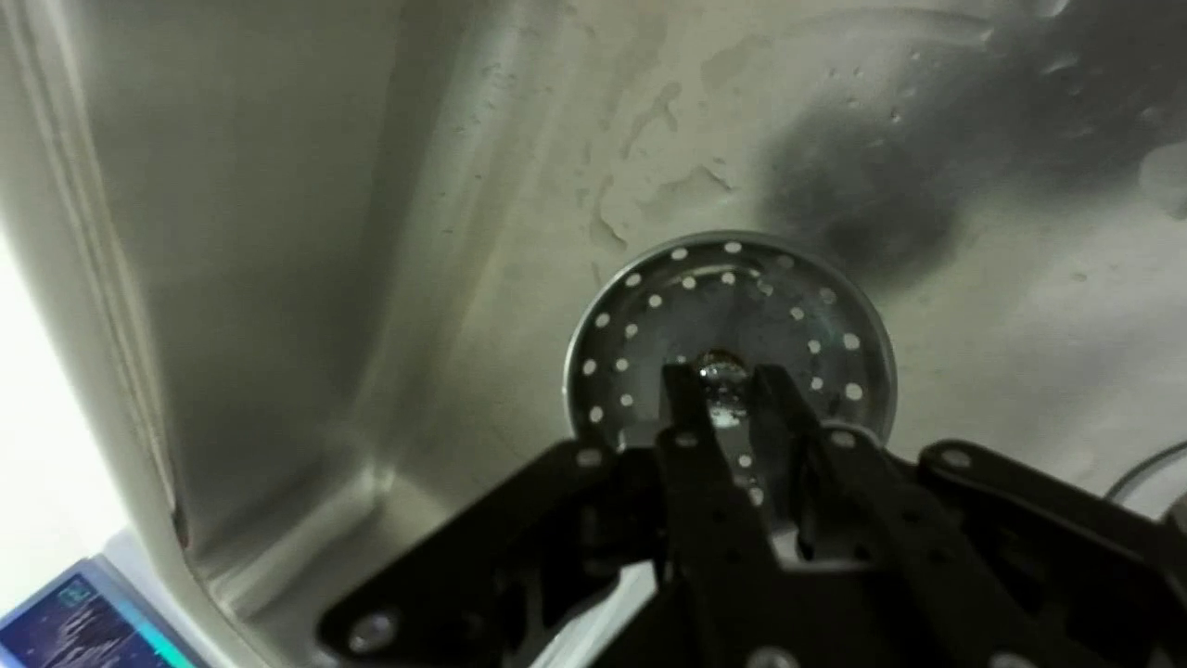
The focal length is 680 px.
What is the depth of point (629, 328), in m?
0.181
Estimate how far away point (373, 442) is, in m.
0.371
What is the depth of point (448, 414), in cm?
34.7
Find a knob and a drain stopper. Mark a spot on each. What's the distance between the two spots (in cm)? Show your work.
Knob: at (725, 383), depth: about 16.8 cm
Drain stopper: at (718, 321), depth: about 17.5 cm
Difference in the image plane: about 1.6 cm
Depth difference = 17.5 - 16.8 = 0.7 cm
Total distance = sqrt(difference in the image plane^2 + depth difference^2) = sqrt(1.6^2 + 0.7^2) = 1.7 cm
